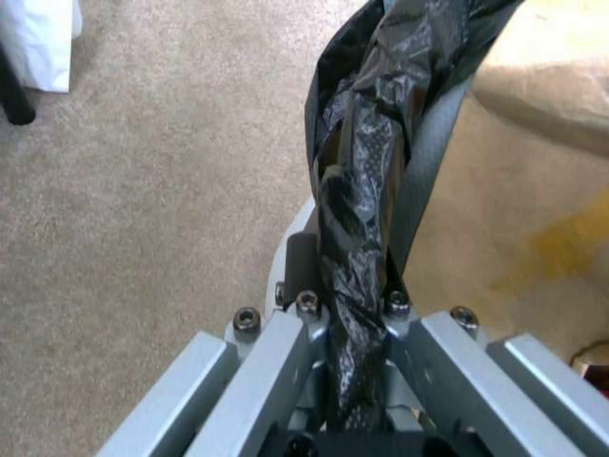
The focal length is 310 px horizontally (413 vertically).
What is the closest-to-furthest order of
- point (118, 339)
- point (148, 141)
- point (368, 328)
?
point (368, 328), point (118, 339), point (148, 141)

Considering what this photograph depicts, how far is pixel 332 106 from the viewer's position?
13.3 cm

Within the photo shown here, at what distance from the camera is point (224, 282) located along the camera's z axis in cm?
38.4

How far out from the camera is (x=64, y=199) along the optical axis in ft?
1.165

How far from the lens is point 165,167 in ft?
1.340

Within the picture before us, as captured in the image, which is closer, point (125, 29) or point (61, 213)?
point (61, 213)

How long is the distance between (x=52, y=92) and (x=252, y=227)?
0.283 metres

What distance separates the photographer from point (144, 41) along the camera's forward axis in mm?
465

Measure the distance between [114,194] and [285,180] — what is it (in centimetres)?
22.3

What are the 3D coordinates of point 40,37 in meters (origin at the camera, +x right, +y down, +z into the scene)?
(-0.291, -0.157, 0.338)

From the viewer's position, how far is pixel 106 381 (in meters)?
0.312

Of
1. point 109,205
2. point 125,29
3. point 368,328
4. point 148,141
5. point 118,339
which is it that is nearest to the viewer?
point 368,328

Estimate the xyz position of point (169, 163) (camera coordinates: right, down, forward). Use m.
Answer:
(-0.180, -0.064, 0.411)

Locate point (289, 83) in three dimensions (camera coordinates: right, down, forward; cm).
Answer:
(-2.5, -18.7, 53.5)

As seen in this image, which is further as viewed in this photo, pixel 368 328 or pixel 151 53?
pixel 151 53

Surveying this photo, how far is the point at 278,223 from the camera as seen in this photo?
0.436 meters

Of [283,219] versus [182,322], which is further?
[283,219]

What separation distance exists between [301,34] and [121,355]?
0.499 metres

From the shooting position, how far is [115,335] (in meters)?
0.327

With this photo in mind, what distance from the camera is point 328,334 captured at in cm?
9.4

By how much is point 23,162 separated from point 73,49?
14.3 cm

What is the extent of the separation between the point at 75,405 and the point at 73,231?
141mm

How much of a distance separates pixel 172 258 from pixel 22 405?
167 millimetres
